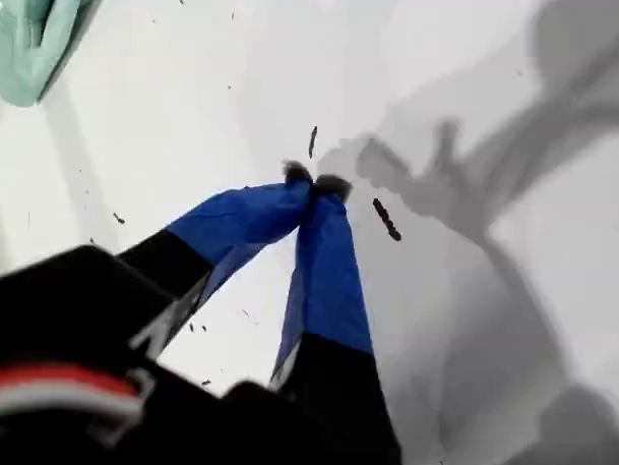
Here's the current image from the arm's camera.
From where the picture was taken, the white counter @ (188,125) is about 0.247 m away.
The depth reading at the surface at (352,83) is 0.187 m.
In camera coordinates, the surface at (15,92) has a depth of 0.349 m.
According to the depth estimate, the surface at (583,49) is 0.141 m from the camera.
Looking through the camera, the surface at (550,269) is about 0.155 m away.
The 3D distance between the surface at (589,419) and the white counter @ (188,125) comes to 0.205 m.
